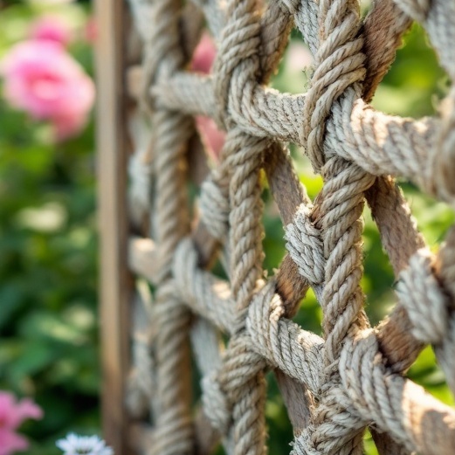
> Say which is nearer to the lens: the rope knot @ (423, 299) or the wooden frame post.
rope knot
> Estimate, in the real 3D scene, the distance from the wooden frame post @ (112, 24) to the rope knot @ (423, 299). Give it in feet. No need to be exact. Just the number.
2
